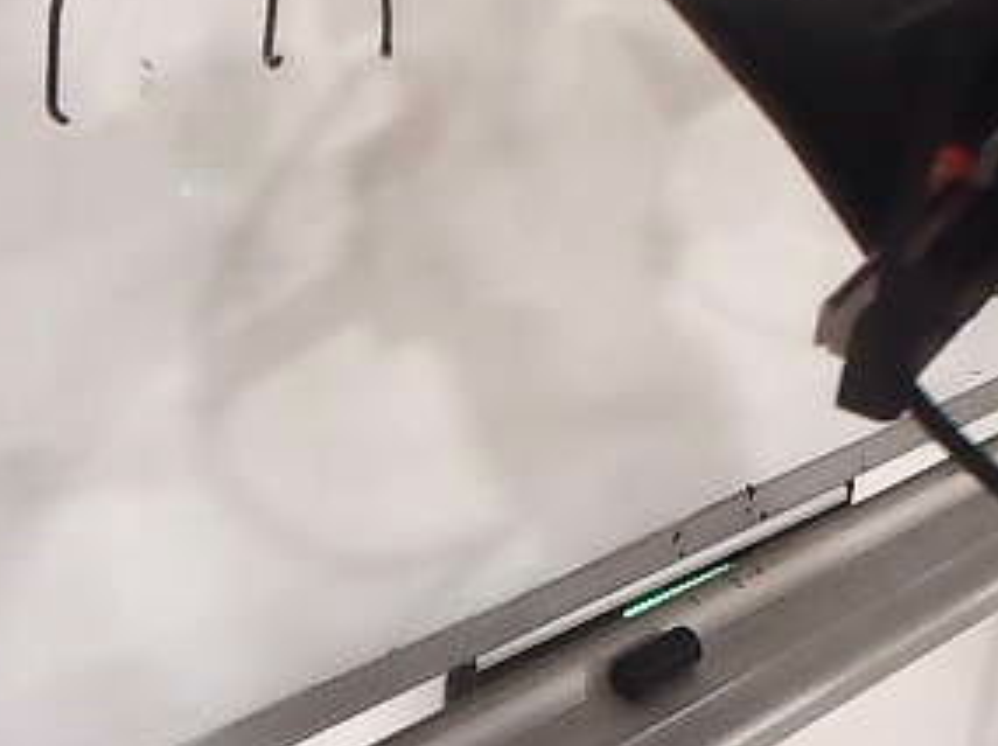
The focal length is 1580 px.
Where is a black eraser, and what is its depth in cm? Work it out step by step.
Position in the image: (667, 656)
Edges: (615, 685), (699, 642)
Span in pixels = sqrt((699 - 615)^2 + (685 - 642)^2) = 94 px
Real span: about 3.4 cm
Distance from the camera = focal length * real span / span in pixels = 1580 * 3.4 / 94 = 57.1 cm
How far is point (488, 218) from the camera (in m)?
0.439
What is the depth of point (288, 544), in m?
0.445
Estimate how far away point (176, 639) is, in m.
0.432
